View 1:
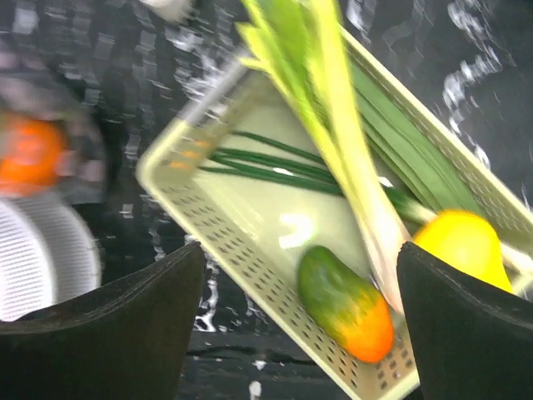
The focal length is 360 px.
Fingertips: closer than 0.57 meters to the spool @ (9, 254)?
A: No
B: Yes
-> B
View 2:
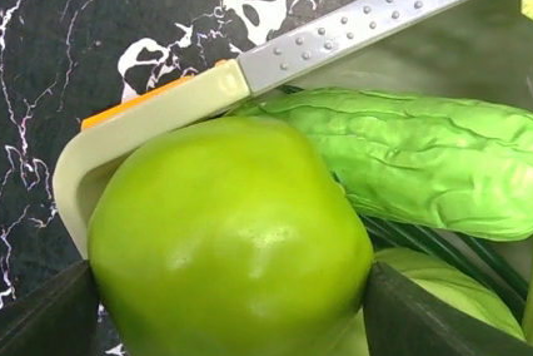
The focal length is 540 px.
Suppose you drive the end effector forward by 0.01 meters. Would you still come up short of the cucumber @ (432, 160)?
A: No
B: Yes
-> B
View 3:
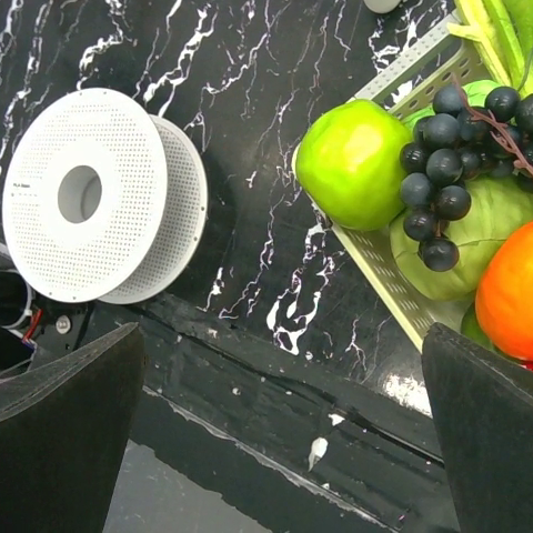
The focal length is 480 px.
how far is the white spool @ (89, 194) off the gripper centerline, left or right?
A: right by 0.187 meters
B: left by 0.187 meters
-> B
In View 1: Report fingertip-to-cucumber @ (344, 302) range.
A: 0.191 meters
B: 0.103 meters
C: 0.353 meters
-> A
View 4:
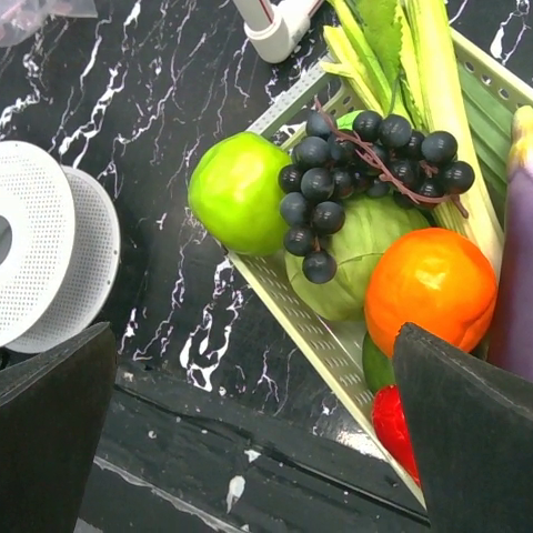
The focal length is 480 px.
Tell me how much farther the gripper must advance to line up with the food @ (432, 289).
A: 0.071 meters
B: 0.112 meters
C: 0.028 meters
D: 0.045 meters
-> A
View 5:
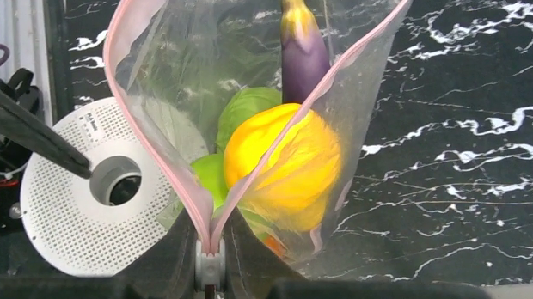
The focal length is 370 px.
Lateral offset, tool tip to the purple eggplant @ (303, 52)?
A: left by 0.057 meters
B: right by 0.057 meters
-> B
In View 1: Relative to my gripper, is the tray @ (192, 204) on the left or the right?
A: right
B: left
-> B
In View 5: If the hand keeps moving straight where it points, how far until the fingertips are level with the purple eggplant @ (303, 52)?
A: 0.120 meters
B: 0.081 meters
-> A
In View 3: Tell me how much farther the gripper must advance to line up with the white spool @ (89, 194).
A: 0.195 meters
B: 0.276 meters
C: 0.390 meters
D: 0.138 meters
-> B
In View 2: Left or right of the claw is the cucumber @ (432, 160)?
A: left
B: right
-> B
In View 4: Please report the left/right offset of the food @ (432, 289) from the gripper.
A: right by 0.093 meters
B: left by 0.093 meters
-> A
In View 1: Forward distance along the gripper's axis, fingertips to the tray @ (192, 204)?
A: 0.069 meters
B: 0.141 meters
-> B
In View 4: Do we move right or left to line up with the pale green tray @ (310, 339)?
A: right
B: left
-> A
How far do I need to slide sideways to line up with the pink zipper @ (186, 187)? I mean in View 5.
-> Left by 0.008 meters
